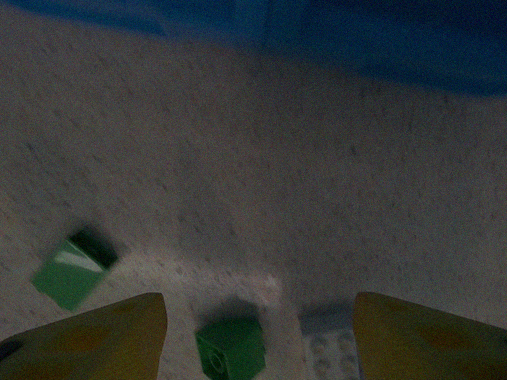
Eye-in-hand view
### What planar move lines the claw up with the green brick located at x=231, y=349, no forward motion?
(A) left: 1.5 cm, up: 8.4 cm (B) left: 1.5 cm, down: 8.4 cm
B

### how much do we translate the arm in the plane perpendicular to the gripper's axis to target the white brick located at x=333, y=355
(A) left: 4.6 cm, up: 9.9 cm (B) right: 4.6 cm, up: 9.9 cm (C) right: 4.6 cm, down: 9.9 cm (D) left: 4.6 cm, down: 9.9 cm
C

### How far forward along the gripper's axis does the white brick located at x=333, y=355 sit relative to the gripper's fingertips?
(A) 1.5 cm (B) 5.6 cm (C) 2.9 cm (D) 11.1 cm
B

